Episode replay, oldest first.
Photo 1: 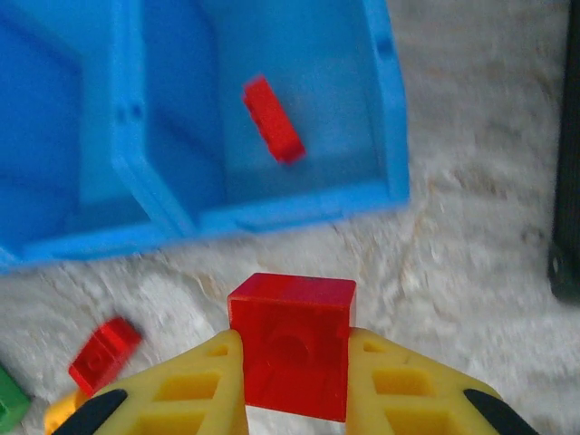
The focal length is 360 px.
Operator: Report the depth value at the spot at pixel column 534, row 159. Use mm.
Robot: 249mm.
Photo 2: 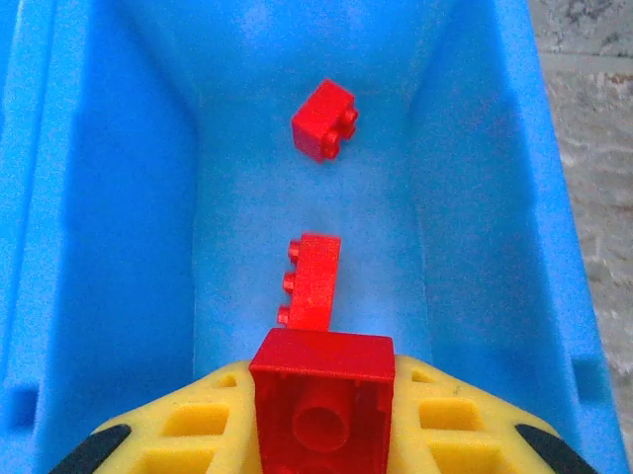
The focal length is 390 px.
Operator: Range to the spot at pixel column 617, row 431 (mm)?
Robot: 93mm.
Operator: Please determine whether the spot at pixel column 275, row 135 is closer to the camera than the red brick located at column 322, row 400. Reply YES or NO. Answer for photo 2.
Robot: NO.
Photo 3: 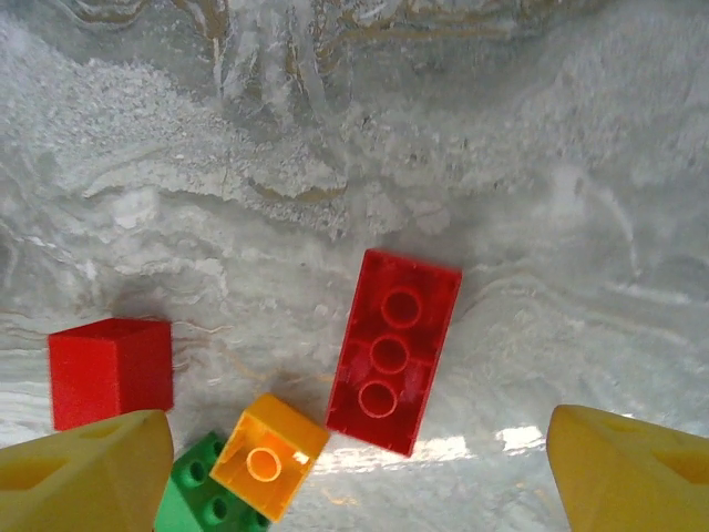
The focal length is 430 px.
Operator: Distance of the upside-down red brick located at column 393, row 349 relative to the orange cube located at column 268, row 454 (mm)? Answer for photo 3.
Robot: 64mm.
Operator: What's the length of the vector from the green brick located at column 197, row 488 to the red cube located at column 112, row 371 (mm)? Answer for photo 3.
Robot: 53mm.
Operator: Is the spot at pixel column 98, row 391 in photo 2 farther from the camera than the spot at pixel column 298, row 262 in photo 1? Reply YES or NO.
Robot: NO.
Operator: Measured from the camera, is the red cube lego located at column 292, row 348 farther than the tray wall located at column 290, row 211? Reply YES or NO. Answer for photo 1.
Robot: NO.
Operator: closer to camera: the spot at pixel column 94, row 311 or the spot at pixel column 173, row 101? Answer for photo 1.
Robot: The spot at pixel column 173, row 101.
